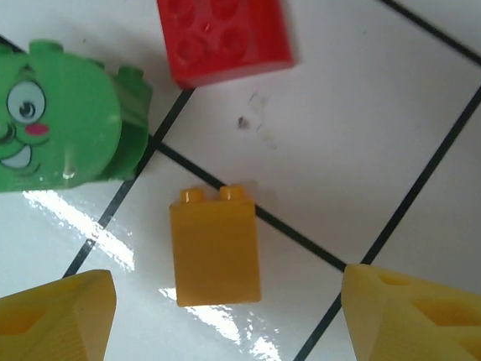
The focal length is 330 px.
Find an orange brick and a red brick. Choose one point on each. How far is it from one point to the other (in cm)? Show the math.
Orange brick: at (213, 244), depth ≈ 12.1 cm
Red brick: at (224, 28), depth ≈ 11.6 cm
Difference in the image plane ≈ 7.7 cm
Depth difference = 12.1 - 11.6 = 0.5 cm
Total distance = √(difference in the image plane² + depth difference²) = √(7.7² + 0.5²) = 7.7 cm
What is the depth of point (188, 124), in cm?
13.6
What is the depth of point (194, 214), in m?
0.12
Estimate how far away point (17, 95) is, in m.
0.09
